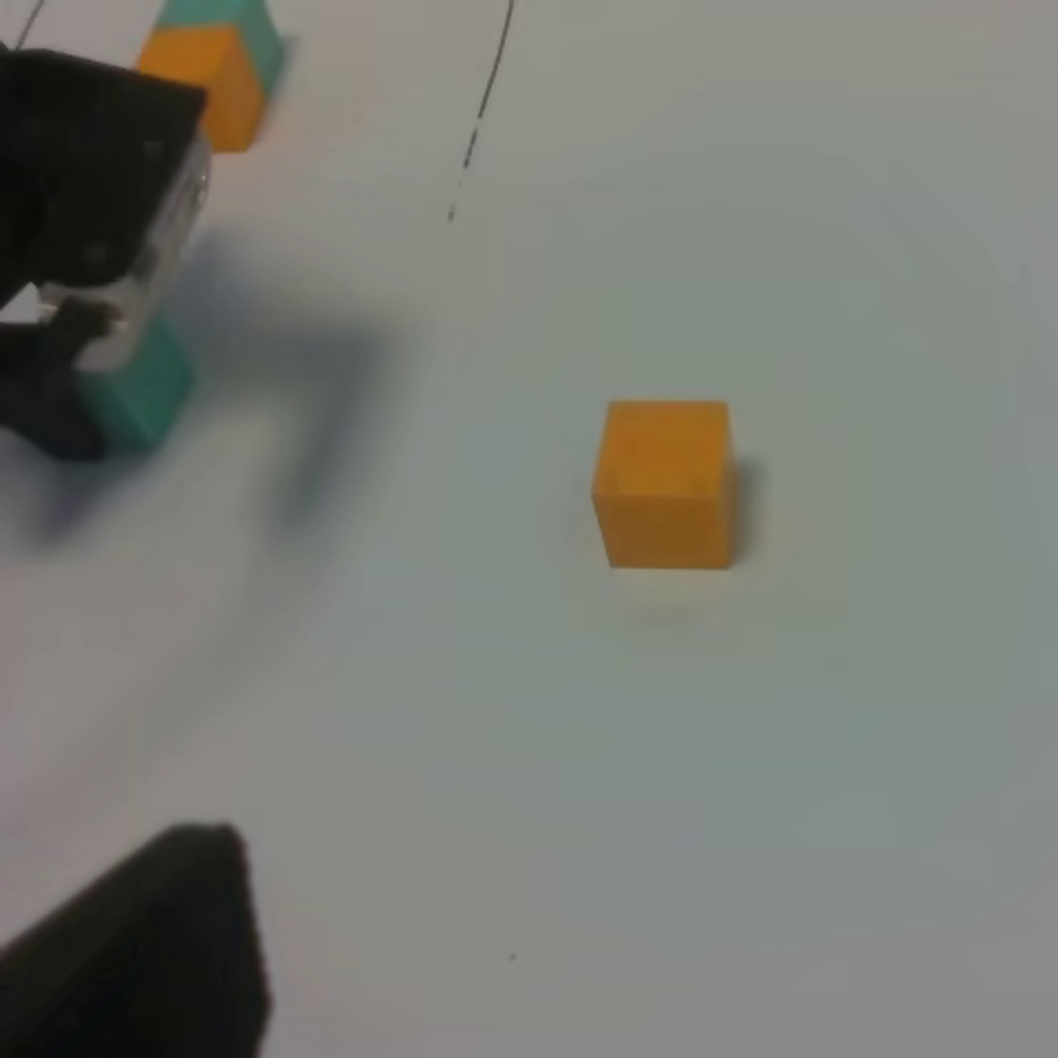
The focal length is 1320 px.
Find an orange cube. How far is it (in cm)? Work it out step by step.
Pixel: (664, 483)
Endpoints: (664, 402), (664, 567)
Apparent size = 567 - 402 = 165 px
True size ≈ 5.4 cm
Distance = focal length * true size / apparent size = 1320 * 5.4 / 165 = 43.2 cm
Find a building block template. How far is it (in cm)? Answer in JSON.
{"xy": [217, 54], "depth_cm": 58.3}
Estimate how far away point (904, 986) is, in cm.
34.8
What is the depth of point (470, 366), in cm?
51.0
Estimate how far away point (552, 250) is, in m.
0.550
